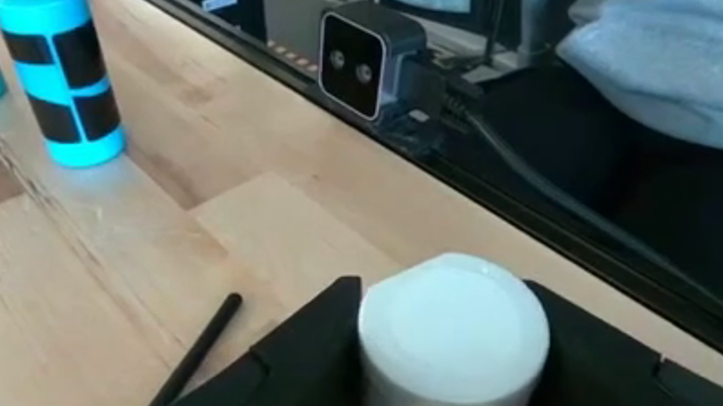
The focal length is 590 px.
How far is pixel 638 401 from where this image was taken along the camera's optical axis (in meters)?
0.06

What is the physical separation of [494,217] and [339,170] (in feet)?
0.24

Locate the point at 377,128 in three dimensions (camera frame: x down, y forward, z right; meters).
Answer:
(-0.036, 0.283, 0.008)

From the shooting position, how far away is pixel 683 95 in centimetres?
46.5

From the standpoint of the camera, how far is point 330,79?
0.958 ft

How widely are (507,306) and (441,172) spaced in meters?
0.19

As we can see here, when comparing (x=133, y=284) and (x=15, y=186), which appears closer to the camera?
(x=133, y=284)

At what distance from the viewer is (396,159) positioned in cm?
27.8

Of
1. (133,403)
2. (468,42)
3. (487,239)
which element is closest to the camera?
(133,403)

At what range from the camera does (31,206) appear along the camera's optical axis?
25.0cm

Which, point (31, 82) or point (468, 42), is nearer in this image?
point (31, 82)

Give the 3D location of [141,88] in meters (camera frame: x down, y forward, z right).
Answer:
(-0.062, 0.326, -0.119)

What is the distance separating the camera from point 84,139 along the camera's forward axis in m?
0.26

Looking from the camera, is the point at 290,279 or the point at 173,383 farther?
the point at 290,279

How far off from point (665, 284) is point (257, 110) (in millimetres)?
209

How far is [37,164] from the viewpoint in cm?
27.2

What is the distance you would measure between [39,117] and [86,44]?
41mm

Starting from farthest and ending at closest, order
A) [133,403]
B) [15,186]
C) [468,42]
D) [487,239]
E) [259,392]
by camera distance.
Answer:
[468,42], [15,186], [487,239], [133,403], [259,392]

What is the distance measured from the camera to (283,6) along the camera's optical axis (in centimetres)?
244.5

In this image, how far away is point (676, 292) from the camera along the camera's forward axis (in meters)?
0.21

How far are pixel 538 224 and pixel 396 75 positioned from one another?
0.09 m

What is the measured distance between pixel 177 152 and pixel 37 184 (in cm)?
6.0

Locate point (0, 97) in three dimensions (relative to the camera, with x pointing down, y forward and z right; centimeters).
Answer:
(-5.6, 31.6, -18.9)
